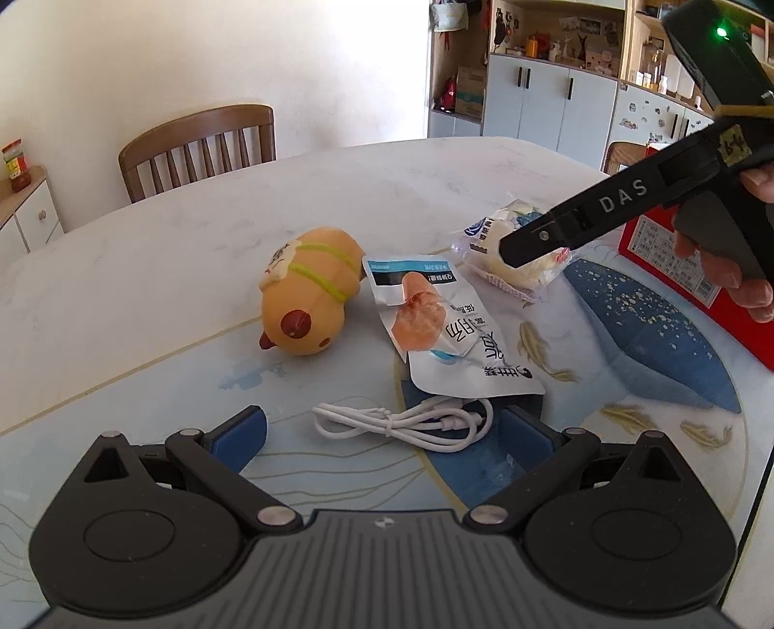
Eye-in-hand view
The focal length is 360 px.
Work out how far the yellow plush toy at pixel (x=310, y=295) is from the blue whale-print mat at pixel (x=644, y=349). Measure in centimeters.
I get 21.0 cm.

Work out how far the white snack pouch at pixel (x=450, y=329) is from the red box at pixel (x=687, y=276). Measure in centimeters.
I get 24.1 cm.

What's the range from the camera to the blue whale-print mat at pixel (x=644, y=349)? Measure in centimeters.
The depth is 19.4 cm.

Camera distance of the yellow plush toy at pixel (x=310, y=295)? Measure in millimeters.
Roughly 165 mm.

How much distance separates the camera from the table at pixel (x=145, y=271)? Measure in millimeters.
Around 249 mm.

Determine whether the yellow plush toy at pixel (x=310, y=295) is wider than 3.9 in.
No.

